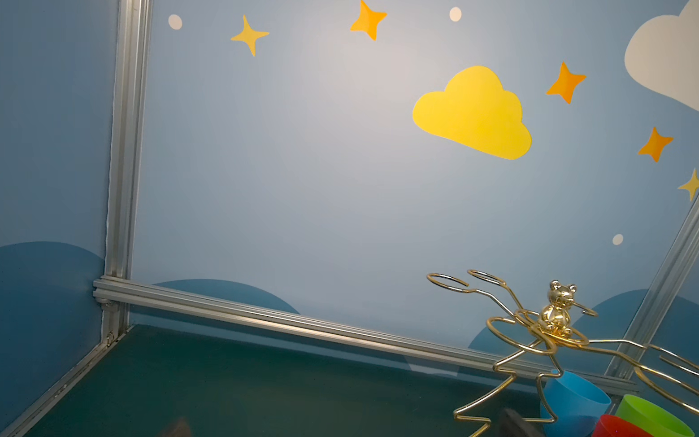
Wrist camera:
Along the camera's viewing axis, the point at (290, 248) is 60.5 cm out.
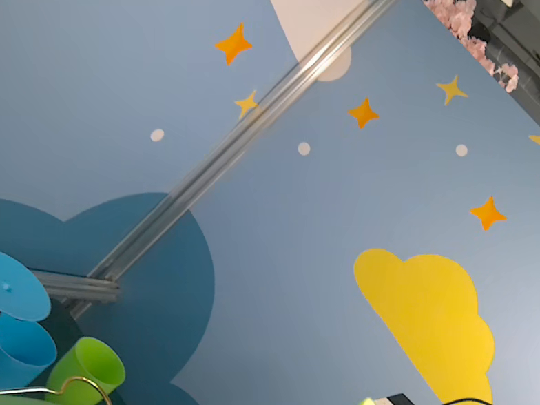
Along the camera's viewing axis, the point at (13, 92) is 66.3 cm out.
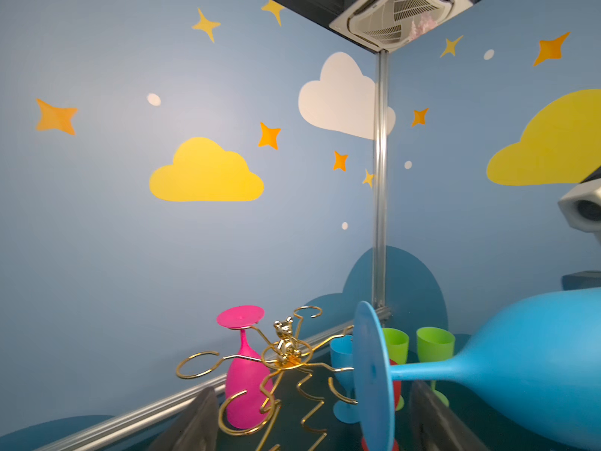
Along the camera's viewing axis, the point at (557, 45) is 55.6 cm out.
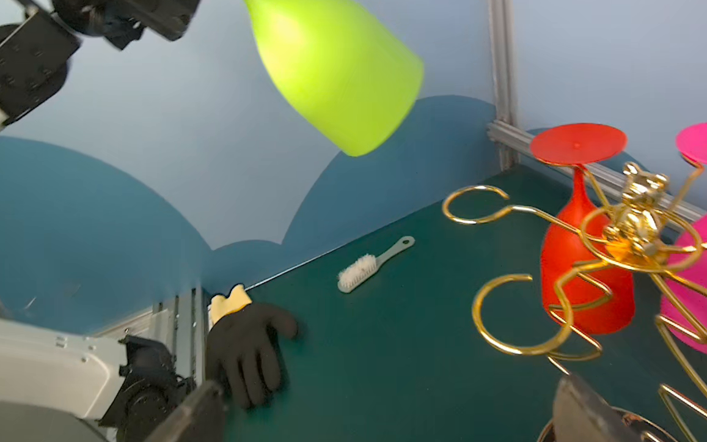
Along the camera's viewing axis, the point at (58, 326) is 80.5 cm out.
